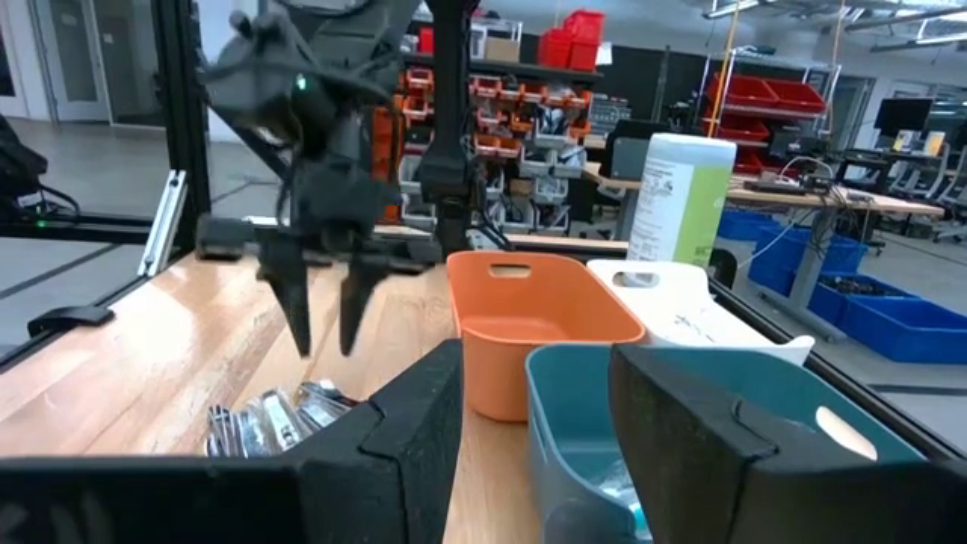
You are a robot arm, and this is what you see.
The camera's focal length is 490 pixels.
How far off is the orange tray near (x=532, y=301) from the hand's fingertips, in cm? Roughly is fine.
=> 44
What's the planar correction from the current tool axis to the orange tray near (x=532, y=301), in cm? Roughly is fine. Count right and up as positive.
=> [4, -17]
